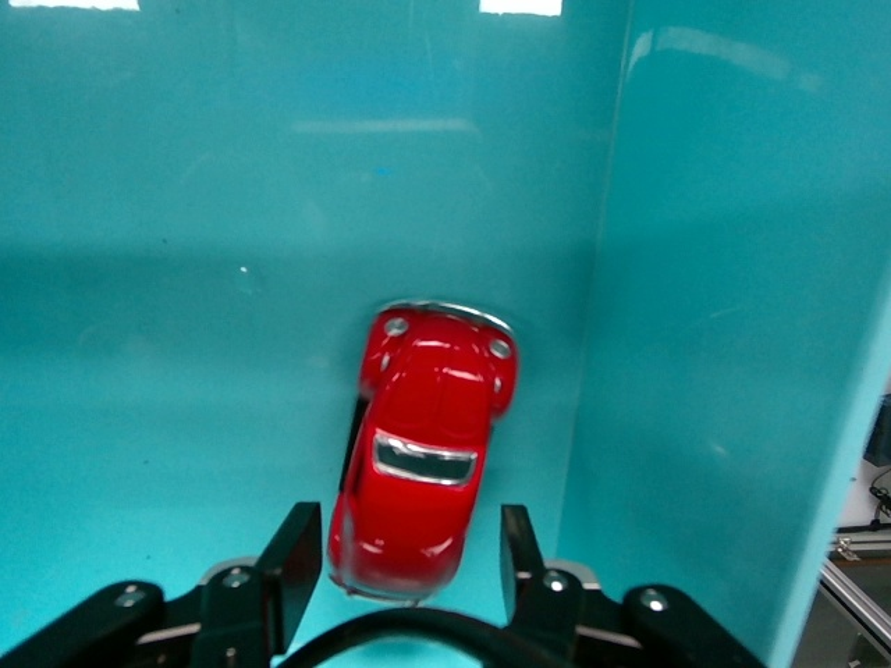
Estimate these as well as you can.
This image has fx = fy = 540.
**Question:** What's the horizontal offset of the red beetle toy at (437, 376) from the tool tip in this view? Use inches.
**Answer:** 0.3 in right

